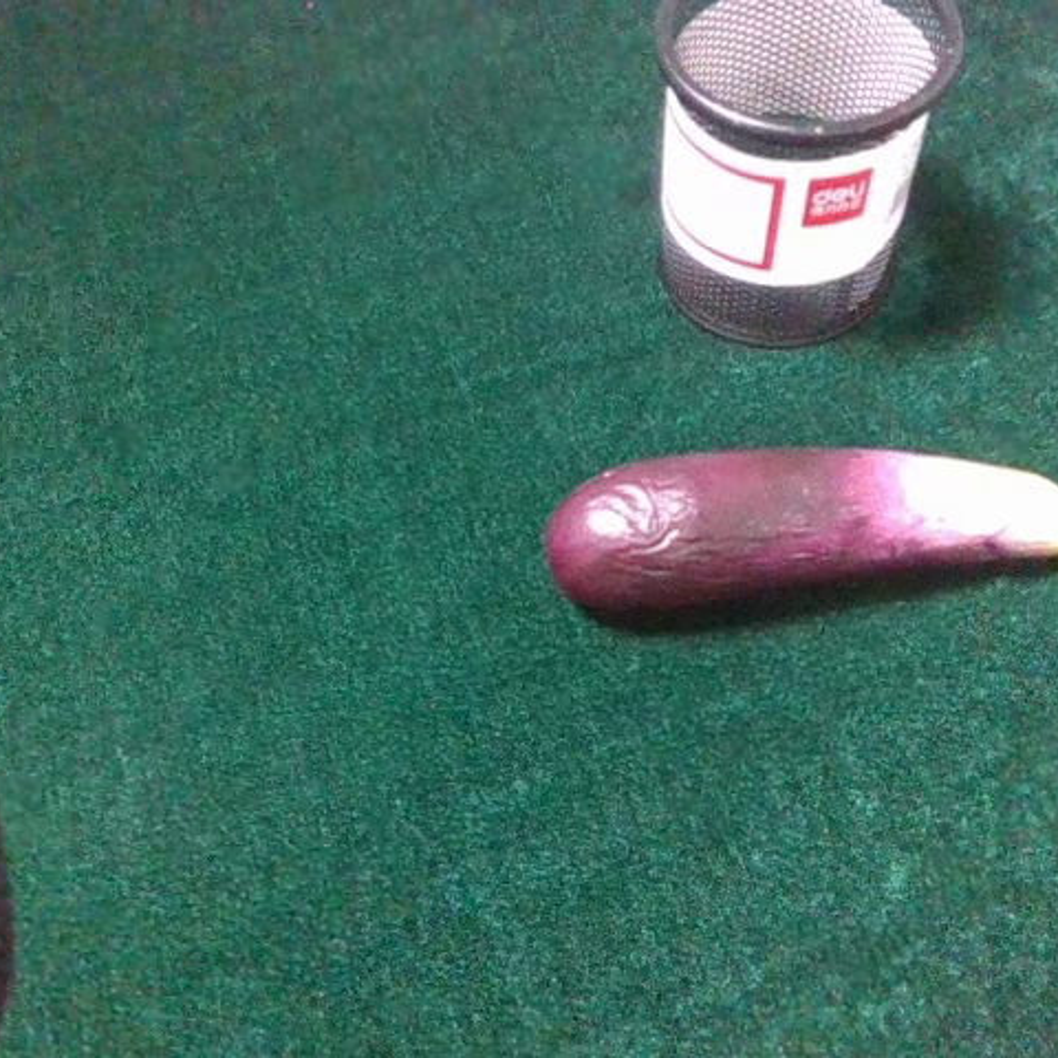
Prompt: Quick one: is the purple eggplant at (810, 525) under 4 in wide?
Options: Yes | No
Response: Yes

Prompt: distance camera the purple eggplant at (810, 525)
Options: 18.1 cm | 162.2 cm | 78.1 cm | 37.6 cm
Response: 37.6 cm

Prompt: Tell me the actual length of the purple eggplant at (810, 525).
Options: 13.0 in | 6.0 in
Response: 6.0 in

